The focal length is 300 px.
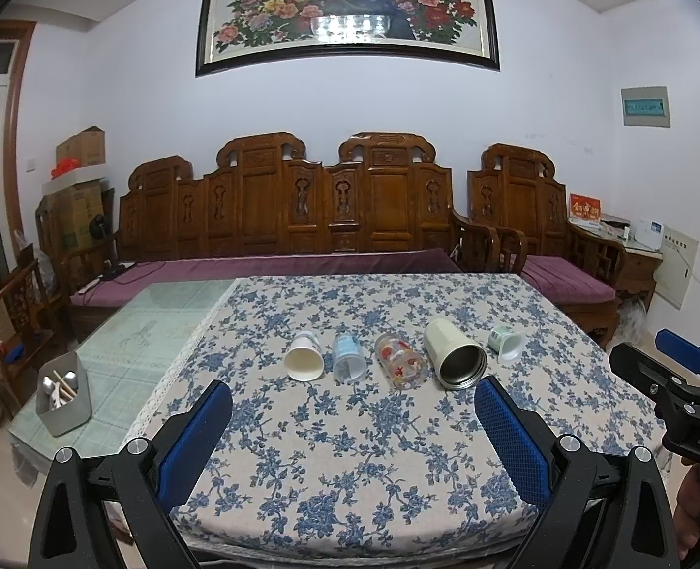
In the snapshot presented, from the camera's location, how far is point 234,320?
0.718 metres

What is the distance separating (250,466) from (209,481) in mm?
64

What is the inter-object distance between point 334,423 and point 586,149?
2215mm

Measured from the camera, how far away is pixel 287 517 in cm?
27.5

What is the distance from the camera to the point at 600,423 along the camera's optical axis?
0.347m

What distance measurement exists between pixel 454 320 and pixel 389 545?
545mm

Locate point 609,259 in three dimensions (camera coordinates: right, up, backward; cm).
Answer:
(135.0, 14.9, -114.0)

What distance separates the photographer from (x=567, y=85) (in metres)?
1.296

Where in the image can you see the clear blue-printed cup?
(349, 358)

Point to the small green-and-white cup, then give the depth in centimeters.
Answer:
(507,341), 53.3 centimeters

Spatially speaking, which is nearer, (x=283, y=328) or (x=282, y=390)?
(x=282, y=390)

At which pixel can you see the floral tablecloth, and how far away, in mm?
(355, 463), 354 mm

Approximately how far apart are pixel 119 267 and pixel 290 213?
1137 mm

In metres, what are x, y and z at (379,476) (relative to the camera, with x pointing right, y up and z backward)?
(0.037, -0.246, -0.333)

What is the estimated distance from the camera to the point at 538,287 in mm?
1087

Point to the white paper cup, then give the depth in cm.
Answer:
(304, 356), 50.9 cm

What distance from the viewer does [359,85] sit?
1.419 meters

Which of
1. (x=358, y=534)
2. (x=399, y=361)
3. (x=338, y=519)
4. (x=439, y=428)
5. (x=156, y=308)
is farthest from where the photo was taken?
(x=156, y=308)

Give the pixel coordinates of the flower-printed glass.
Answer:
[400, 361]

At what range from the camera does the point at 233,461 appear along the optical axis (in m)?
0.347

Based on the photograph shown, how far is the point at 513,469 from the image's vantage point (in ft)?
0.242

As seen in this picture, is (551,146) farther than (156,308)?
Yes

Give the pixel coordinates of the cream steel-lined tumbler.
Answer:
(454, 354)
